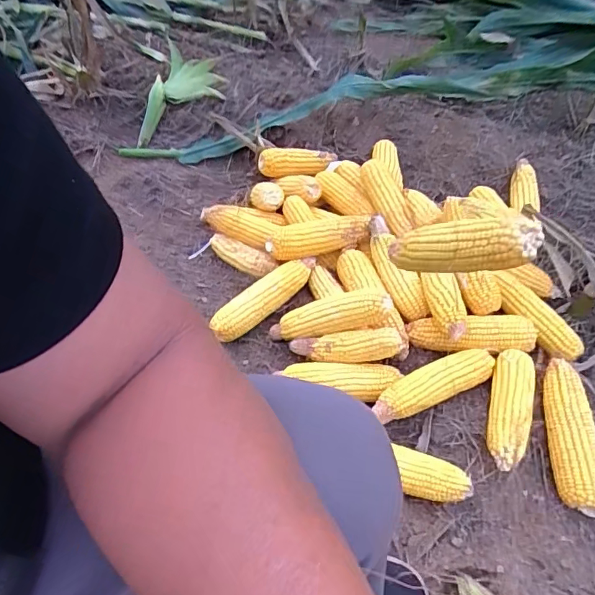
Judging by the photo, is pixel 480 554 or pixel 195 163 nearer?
pixel 480 554

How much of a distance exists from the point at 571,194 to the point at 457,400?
1.864 feet

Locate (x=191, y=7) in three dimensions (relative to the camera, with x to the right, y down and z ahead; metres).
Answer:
(-0.334, -0.915, 1.566)

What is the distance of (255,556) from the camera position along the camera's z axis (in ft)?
0.586

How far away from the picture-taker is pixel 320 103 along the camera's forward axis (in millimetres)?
1147

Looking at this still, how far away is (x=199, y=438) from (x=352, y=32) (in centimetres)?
164.1

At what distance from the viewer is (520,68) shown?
4.448 ft

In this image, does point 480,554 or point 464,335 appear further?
point 464,335

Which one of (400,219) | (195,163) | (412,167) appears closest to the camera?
(400,219)

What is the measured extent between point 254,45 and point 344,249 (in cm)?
99.9

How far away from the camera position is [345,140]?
1.170m

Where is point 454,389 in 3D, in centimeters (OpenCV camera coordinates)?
(23.3, 13.5, 73.4)

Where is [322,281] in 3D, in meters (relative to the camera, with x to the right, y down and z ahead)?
(0.045, -0.028, 0.894)

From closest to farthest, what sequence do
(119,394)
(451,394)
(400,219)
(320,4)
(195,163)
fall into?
(119,394), (451,394), (400,219), (195,163), (320,4)

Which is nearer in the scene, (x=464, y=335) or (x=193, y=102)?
(x=464, y=335)

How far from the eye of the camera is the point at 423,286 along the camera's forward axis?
0.831 meters

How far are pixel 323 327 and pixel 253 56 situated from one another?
111.8 centimetres

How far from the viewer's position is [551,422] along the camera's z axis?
69.5 cm

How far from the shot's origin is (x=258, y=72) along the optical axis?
1.422 meters

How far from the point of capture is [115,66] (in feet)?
4.742

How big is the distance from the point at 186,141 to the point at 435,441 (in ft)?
3.193

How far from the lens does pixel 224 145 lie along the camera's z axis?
1.226 m

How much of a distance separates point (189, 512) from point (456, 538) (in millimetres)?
553
